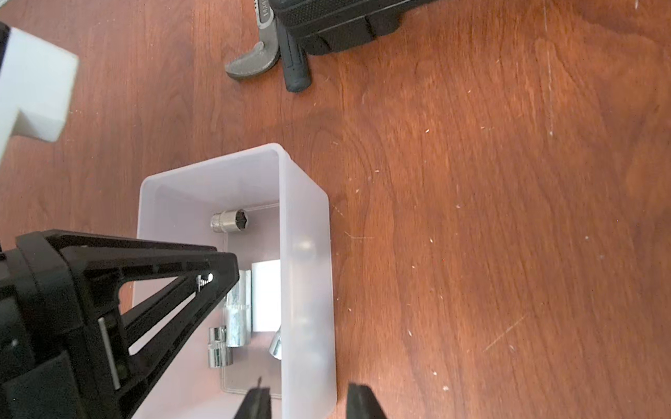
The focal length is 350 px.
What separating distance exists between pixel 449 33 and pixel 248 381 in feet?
0.83

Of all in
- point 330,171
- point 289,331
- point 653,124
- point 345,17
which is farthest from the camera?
point 330,171

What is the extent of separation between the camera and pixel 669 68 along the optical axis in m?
0.19

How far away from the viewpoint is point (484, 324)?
0.640 ft

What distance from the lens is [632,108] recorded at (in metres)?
0.19

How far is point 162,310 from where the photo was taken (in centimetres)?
17.5

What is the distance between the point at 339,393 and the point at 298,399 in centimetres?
6.3

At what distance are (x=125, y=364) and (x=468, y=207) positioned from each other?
0.616ft

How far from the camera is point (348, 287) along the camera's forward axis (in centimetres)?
22.7

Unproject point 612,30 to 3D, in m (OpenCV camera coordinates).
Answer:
(0.146, -0.088, 0.197)

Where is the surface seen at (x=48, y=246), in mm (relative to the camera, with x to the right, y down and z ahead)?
(-114, 14, 132)

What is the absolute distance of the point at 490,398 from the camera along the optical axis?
0.616ft

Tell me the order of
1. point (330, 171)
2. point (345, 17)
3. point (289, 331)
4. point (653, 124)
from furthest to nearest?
point (330, 171) → point (345, 17) → point (653, 124) → point (289, 331)

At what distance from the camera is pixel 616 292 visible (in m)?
0.18

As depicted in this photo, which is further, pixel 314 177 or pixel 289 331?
pixel 314 177

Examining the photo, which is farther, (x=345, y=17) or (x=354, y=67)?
(x=354, y=67)

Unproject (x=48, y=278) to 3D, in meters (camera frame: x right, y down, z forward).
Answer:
(-0.099, 0.022, 0.115)

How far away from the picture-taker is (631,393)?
6.66 inches

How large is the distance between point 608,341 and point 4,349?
0.24 meters

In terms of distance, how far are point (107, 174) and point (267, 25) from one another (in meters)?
0.23

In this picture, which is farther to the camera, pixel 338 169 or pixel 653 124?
pixel 338 169

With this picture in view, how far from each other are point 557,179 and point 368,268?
11.3 cm

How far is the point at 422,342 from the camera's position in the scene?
0.20 meters
